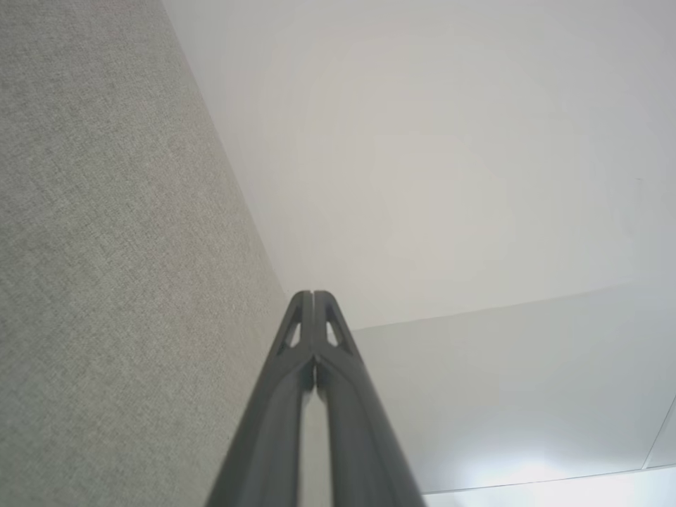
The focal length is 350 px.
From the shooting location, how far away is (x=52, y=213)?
153mm

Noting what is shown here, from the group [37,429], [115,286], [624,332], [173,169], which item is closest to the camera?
[37,429]

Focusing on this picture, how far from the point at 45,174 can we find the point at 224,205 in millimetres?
187

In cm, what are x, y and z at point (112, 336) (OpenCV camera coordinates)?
(-11.8, 4.3, 17.3)

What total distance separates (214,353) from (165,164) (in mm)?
148

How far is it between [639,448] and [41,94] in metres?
1.379

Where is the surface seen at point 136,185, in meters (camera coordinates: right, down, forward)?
(-0.131, -0.044, 0.215)

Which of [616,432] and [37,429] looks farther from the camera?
[616,432]

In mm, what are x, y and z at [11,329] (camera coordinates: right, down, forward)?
(-131, 31, 128)

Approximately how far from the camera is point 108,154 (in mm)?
195

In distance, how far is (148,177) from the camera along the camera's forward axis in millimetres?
229

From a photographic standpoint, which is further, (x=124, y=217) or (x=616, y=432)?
(x=616, y=432)

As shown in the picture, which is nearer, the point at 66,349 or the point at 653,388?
the point at 66,349

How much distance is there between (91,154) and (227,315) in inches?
6.19

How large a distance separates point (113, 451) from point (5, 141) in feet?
0.501

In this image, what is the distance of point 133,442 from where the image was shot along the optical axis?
17.3 cm

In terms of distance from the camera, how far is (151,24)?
0.288 meters

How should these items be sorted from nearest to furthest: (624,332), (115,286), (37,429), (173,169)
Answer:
(37,429)
(115,286)
(173,169)
(624,332)

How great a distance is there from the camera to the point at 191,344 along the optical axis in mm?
232

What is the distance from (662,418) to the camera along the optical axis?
2.849 ft

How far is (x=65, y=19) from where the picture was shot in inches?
7.31

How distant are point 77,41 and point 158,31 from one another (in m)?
0.132

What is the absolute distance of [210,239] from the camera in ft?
0.963
